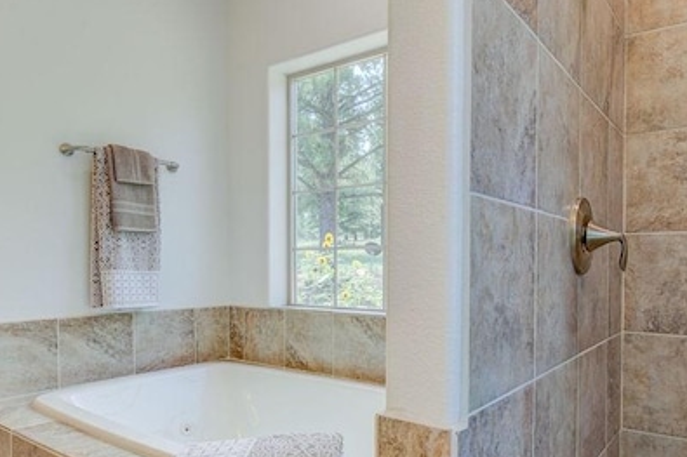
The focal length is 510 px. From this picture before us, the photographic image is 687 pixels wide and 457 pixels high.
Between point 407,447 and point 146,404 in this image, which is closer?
point 407,447

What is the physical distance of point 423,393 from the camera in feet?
2.16

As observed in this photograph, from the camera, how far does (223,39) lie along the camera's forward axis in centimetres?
295

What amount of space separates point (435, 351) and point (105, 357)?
81.6 inches

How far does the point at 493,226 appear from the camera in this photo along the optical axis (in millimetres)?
760

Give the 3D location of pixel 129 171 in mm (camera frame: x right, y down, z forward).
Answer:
(-932, -241, 2369)

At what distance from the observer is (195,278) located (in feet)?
8.96

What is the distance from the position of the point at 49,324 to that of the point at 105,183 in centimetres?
63

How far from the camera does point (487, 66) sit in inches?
30.0

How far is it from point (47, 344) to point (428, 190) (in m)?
2.03

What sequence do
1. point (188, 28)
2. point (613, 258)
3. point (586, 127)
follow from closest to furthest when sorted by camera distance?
point (586, 127)
point (613, 258)
point (188, 28)

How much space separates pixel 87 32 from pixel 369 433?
6.87 ft

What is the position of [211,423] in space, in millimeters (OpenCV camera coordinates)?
(-633, 951, 2447)

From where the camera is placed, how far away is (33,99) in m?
2.20

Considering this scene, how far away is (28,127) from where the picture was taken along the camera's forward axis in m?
2.17

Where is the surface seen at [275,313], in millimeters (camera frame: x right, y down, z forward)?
(-342, 450, 2642)

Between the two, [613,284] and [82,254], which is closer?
[613,284]

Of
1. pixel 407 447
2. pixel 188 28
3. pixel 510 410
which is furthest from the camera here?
pixel 188 28

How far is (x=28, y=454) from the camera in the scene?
5.13 ft

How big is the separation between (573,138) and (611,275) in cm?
57

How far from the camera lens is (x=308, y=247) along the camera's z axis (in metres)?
2.67

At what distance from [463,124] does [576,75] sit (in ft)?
2.14

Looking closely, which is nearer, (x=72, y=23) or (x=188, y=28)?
(x=72, y=23)
